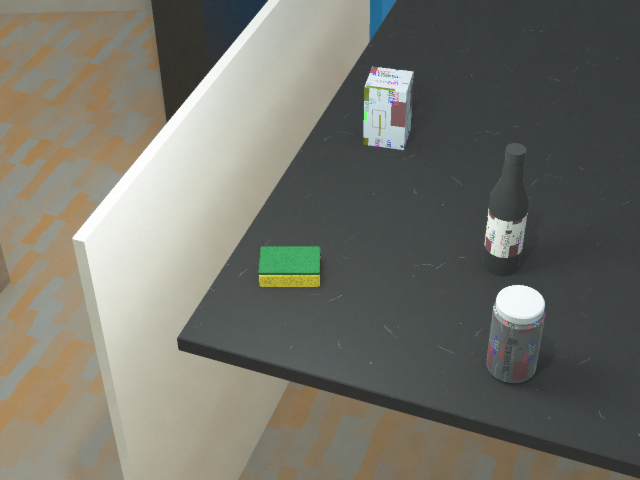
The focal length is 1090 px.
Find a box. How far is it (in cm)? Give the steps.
Location: (387, 108)
Endpoints: (385, 147), (389, 69)
Apparent size = √((389 - 385)² + (147 - 69)²) = 78 px
True size ≈ 14.3 cm
Distance = focal length × true size / apparent size = 1090 × 14.3 / 78 = 199.8 cm
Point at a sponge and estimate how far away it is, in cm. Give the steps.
Location: (289, 267)
Endpoints: (259, 267), (319, 267)
Apparent size = 319 - 259 = 60 px
True size ≈ 9.5 cm
Distance = focal length × true size / apparent size = 1090 × 9.5 / 60 = 172.6 cm
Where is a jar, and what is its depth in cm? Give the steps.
Location: (515, 334)
Endpoints: (507, 381), (523, 286)
Apparent size = √((523 - 507)² + (381 - 286)²) = 96 px
True size ≈ 14.4 cm
Distance = focal length × true size / apparent size = 1090 × 14.4 / 96 = 163.5 cm
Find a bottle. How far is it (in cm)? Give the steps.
Location: (507, 216)
Endpoints: (489, 207), (527, 211)
Apparent size = √((527 - 489)² + (211 - 207)²) = 38 px
True size ≈ 5.8 cm
Distance = focal length × true size / apparent size = 1090 × 5.8 / 38 = 166.4 cm
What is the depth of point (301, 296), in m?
1.728
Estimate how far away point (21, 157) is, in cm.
350.6
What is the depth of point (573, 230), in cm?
183.9
